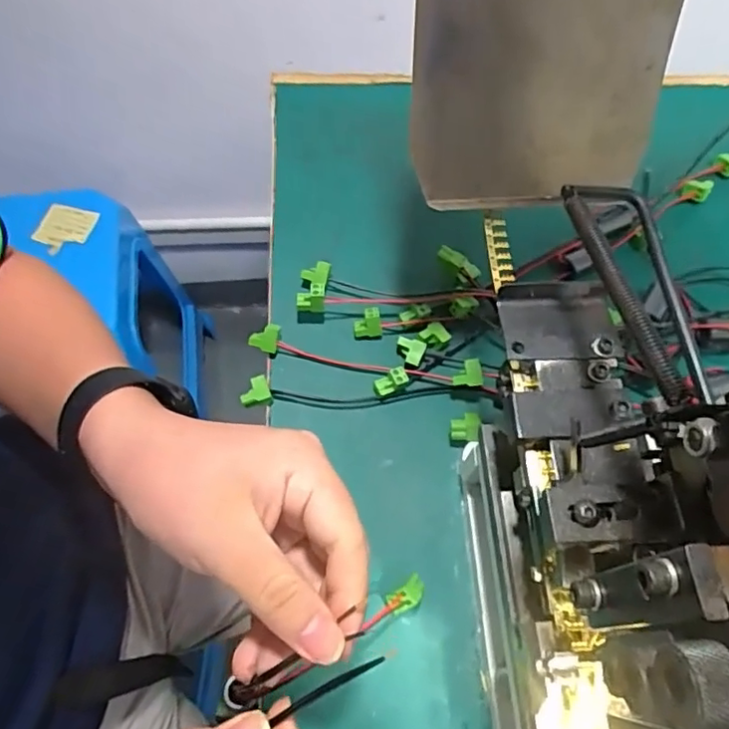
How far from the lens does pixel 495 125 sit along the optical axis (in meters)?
0.283

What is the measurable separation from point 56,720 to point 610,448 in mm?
391

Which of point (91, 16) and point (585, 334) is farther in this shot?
point (91, 16)

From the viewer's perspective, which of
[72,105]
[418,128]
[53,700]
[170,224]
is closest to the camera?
[418,128]

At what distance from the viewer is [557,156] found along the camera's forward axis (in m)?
0.290

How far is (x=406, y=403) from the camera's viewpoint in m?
0.365

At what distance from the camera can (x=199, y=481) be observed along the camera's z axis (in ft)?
0.795

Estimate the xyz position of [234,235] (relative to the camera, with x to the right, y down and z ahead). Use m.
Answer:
(-0.231, -0.229, 1.046)

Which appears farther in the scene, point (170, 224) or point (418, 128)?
point (170, 224)

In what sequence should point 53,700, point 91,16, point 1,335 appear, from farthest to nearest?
point 91,16
point 53,700
point 1,335

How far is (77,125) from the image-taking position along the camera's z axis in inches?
34.89

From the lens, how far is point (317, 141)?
1.750ft

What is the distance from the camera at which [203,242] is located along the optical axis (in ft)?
3.454

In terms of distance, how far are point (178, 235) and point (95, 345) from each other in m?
0.746

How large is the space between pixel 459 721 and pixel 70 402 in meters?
0.247

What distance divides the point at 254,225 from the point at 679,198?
737 millimetres

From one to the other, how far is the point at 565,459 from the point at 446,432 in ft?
0.413

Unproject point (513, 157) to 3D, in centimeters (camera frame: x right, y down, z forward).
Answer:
(7.3, -10.1, 28.7)

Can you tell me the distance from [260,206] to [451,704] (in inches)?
33.74

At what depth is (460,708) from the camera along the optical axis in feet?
0.973

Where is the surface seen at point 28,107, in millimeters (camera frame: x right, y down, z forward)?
(-488, -374, 855)

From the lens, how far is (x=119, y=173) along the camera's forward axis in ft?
3.106

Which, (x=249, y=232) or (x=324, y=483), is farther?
(x=249, y=232)
